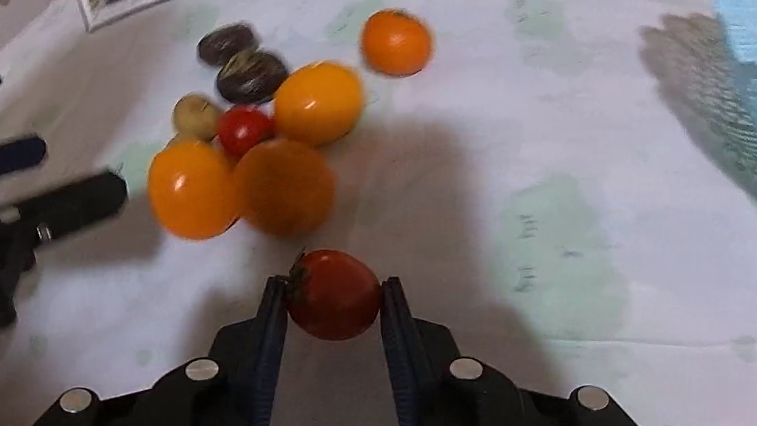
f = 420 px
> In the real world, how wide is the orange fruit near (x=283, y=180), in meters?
about 0.036 meters
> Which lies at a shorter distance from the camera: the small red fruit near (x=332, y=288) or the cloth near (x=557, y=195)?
the small red fruit
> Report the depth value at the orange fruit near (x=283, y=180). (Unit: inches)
about 5.9 inches
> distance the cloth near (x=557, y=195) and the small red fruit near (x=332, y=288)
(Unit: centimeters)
about 10.2 centimeters
